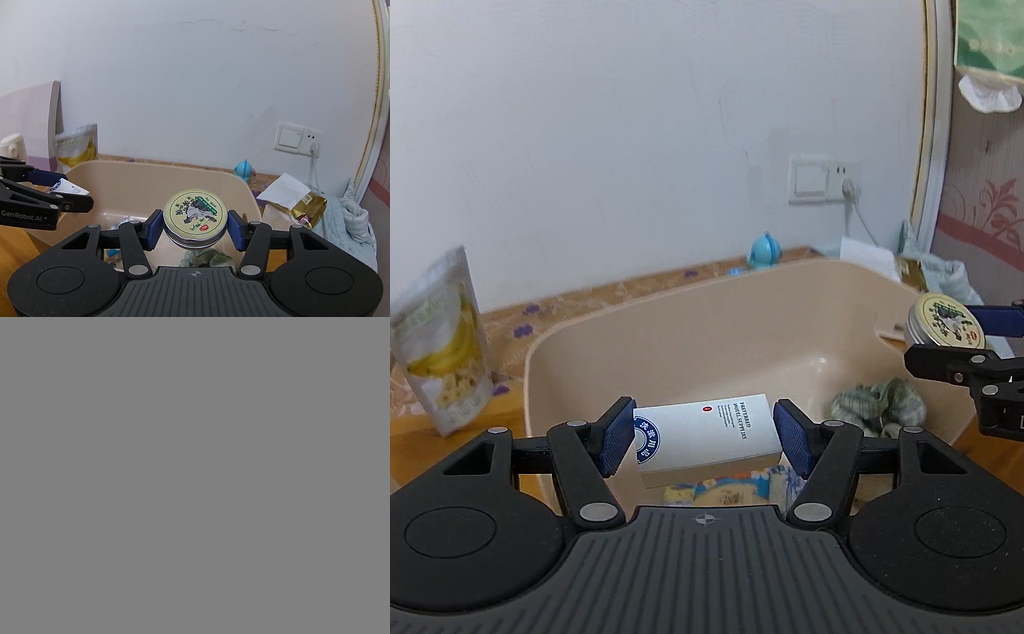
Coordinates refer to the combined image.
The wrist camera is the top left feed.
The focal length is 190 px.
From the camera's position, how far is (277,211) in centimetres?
32.6

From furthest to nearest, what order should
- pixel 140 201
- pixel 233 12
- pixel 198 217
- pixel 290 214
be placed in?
pixel 233 12
pixel 140 201
pixel 290 214
pixel 198 217

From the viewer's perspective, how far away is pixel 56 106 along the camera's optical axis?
1.859ft

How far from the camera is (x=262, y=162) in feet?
1.93

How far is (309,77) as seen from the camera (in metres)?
0.47

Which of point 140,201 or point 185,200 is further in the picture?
point 140,201

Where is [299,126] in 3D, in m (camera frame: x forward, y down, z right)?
(0.527, -0.104, 0.327)

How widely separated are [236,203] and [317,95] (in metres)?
0.46

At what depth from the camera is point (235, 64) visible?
0.49 meters

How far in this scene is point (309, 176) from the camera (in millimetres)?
583

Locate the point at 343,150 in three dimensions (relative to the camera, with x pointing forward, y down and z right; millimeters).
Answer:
(530, -38, 534)

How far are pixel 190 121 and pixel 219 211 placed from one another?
1.520 feet

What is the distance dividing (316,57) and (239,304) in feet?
2.11

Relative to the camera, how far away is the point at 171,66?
1.682 feet

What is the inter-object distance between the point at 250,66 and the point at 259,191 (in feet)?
1.17

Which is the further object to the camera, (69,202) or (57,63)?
(57,63)

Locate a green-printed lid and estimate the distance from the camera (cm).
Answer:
(195,217), 12.8 cm

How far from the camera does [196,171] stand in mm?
315
